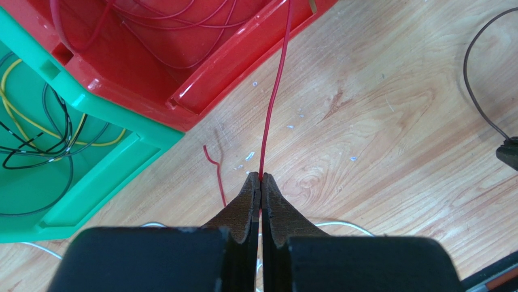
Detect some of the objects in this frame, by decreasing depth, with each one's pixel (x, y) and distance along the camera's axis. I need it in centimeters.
yellow wire: [8, 106], 18.6 cm
red plastic bin: [169, 72], 18.0 cm
green plastic bin: [100, 173], 15.7 cm

